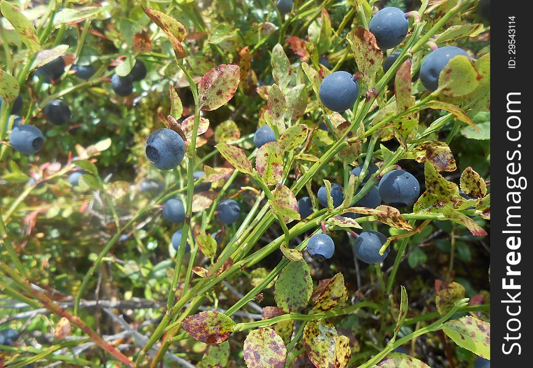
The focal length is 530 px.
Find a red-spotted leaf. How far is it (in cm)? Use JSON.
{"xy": [366, 51], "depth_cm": 9.4}
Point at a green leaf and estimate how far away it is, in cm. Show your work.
Location: (209, 326)
Endpoints: (181, 324), (232, 328)
Size in pixels = √((232 − 181)² + (328 − 324)²) = 51 px
Real size ≈ 1.0 cm
Distance = focal length × real size ÷ size in pixels = 530 × 1.0 ÷ 51 = 10.4 cm
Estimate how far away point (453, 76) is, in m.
0.084
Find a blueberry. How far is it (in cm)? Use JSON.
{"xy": [437, 65], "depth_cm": 9.3}
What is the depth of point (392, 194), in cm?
10.3
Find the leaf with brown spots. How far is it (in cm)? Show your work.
Location: (385, 216)
Endpoints: (347, 208), (412, 227)
Size in pixels = √((412 − 347)² + (227 − 208)²) = 68 px
Real size ≈ 1.2 cm
Distance = focal length × real size ÷ size in pixels = 530 × 1.2 ÷ 68 = 9.4 cm
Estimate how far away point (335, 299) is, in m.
0.115
